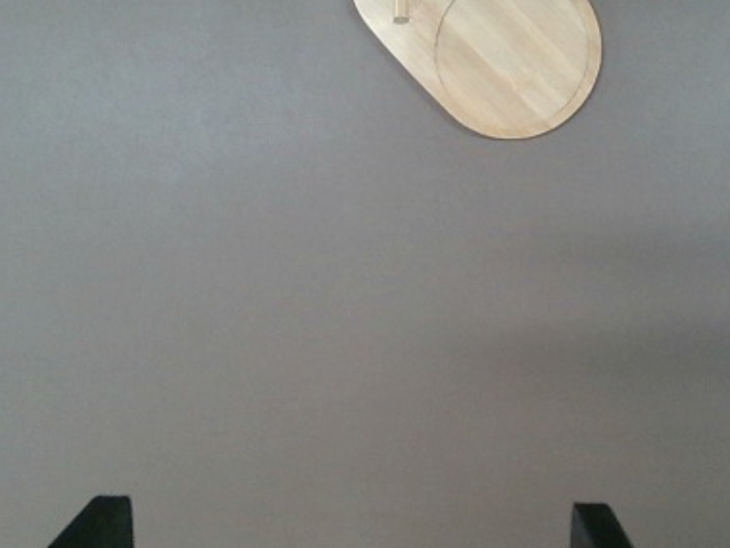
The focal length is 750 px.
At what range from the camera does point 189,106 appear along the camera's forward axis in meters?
0.60

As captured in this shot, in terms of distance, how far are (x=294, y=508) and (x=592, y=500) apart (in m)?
0.26

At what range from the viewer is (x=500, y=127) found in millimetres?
581

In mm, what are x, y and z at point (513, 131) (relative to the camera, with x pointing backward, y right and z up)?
(-580, 118, 112)

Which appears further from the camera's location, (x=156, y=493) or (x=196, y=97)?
(x=156, y=493)

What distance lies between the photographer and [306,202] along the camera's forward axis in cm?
60.9

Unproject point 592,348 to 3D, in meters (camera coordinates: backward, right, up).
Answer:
(-0.610, 0.189, -0.062)

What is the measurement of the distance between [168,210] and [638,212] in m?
0.38

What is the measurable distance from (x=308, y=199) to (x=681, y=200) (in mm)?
301

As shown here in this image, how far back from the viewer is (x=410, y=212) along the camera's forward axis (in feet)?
1.98

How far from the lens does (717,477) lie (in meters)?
0.62

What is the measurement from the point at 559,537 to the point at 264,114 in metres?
0.43

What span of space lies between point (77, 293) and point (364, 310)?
0.790 feet

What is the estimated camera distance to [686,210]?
58.8cm

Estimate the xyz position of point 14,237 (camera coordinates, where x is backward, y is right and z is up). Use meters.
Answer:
(-0.631, -0.291, 0.031)

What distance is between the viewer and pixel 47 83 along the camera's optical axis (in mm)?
611

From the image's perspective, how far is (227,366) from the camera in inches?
24.98

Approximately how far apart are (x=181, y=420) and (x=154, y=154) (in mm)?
224

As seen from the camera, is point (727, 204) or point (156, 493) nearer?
point (727, 204)

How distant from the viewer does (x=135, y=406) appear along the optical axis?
2.117 feet
